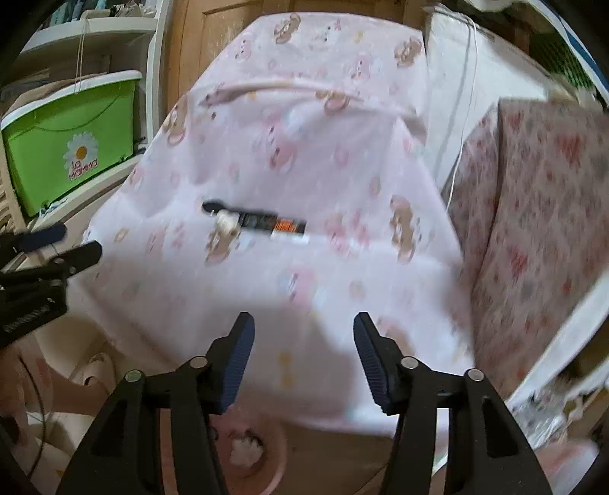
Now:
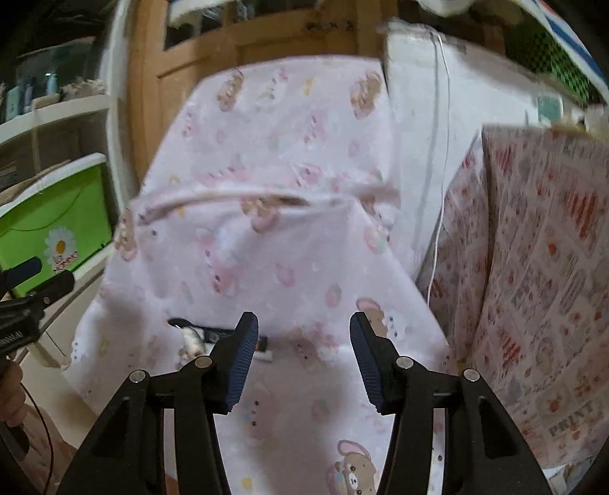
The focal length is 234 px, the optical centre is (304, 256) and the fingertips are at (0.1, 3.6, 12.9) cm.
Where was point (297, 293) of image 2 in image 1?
[347, 175]
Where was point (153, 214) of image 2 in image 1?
[220, 96]
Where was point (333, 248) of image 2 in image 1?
[381, 144]
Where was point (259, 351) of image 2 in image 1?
[298, 234]
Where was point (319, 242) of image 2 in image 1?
[373, 134]
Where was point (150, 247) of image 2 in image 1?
[205, 129]
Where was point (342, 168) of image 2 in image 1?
[383, 101]
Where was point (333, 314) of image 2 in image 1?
[371, 205]
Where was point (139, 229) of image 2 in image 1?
[198, 109]
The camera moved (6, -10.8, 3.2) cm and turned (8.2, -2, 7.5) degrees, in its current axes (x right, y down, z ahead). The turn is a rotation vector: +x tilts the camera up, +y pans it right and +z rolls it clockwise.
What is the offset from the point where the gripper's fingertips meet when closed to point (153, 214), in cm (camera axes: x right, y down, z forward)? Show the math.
Same point in image 1: (220, 96)
Lens distortion: significant, but it mostly cancels in the depth
Corrected for the turn = (220, 96) rotated by (-8.2, 2, -7.5) degrees = (219, 153)
Disparity in x = 219 − 153 = 66 px
Pixels from centre = 219 − 304 = -85 px
Depth = (focal length × move right − pixels from centre × move ahead) ÷ disparity = (234 × 6 − (-85) × 3.2) ÷ 66 = (1404 − (-272)) ÷ 66 = 1676 ÷ 66 = 25.4 cm
Right of the camera ≈ -19.7 cm
Down from the camera ≈ -5.5 cm
From the fingertips = (right, down, depth) − fingertips = (-19.7, -5.5, 25.4) − (0.1, 3.6, 12.9) = (-19.8, -9.1, 12.5) cm
Is that point where the fingertips would close? no
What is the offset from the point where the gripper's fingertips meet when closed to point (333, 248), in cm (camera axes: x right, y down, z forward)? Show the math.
Same point in image 1: (381, 144)
Lens distortion: too large to triangulate
Estimated depth ≈ 24.1 cm
Right of the camera = (x − centre x) × depth ÷ focal length = (333 − 304) × 24.1 ÷ 234 = 3.0 cm
Down from the camera = (y − centre y) × depth ÷ focal length = (248 − 256) × 24.1 ÷ 234 = -0.8 cm
From the fingertips = (right, down, depth) − fingertips = (3.0, -0.8, 24.1) − (0.1, 3.6, 12.9) = (2.9, -4.4, 11.2) cm
Is that point where the fingertips would close? no
